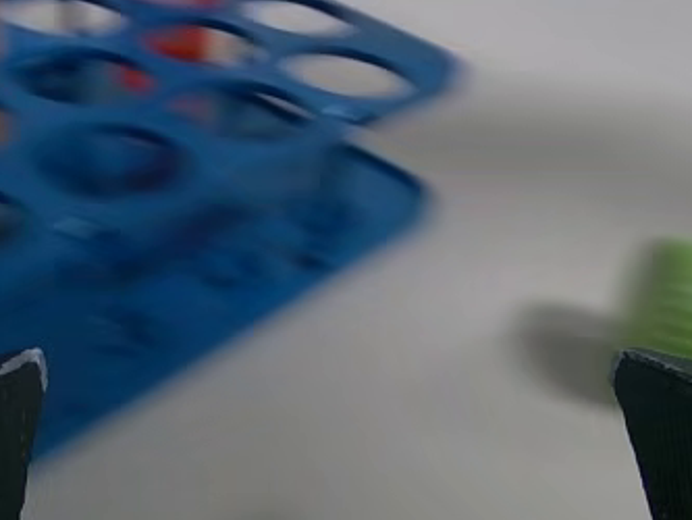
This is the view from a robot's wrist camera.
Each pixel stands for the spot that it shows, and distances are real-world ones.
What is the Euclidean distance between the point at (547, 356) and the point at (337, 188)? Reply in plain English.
A straight line from the point at (547, 356) to the point at (337, 188) would be 0.074m long.
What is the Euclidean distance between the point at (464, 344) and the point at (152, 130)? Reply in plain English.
A straight line from the point at (464, 344) to the point at (152, 130) would be 0.085m long.
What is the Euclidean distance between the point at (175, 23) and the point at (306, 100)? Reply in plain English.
A straight line from the point at (175, 23) to the point at (306, 100) would be 0.049m long.
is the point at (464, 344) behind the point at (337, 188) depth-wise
nope
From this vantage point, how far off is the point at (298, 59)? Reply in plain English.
The range from the camera to the point at (298, 59) is 0.202m.
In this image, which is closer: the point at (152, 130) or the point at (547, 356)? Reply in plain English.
Out of the point at (152, 130) and the point at (547, 356), closest to the camera is the point at (152, 130).
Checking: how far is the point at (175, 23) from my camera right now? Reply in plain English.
Looking through the camera, the point at (175, 23) is about 0.208m away.
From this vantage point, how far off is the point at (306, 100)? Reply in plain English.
From the viewpoint of this photo, the point at (306, 100) is 0.183m away.
